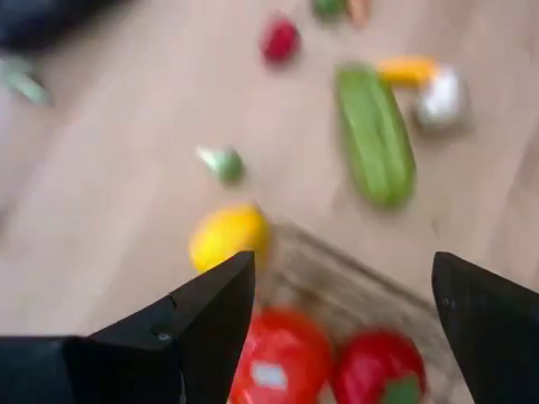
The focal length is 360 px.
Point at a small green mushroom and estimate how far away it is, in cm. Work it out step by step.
Pixel: (222, 161)
Endpoints: (212, 169), (234, 150)
Span in the image = √((234 − 212)² + (169 − 150)²) = 29 px
Real span ≈ 2.4 cm
Depth = focal length × real span / span in the image = 360 × 2.4 / 29 = 29.8 cm
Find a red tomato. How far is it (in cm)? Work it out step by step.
Pixel: (380, 364)
Endpoints: (337, 366), (423, 366)
Span in the image = 423 − 337 = 86 px
Real span ≈ 6.3 cm
Depth = focal length × real span / span in the image = 360 × 6.3 / 86 = 26.4 cm
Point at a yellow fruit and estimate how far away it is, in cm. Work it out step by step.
Pixel: (233, 231)
Endpoints: (191, 242), (268, 234)
Span in the image = √((268 − 191)² + (242 − 234)²) = 77 px
Real span ≈ 6.0 cm
Depth = focal length × real span / span in the image = 360 × 6.0 / 77 = 28.1 cm
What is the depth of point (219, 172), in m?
0.30
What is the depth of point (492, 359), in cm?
7.1
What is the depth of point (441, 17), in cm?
35.0
